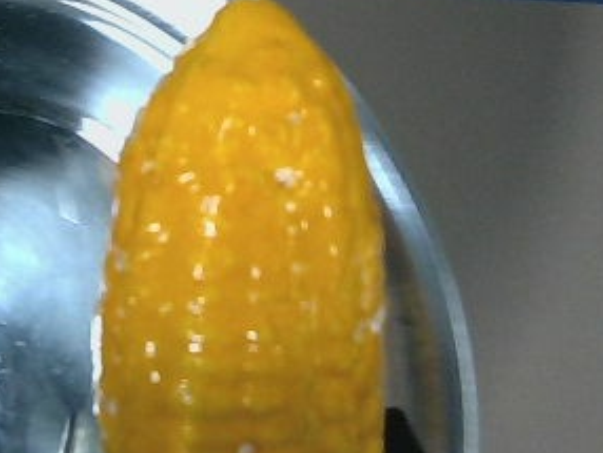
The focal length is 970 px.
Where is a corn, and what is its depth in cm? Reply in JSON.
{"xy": [239, 388], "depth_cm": 12.6}
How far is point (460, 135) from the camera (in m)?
0.335
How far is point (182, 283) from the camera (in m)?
0.129
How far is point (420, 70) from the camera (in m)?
0.333
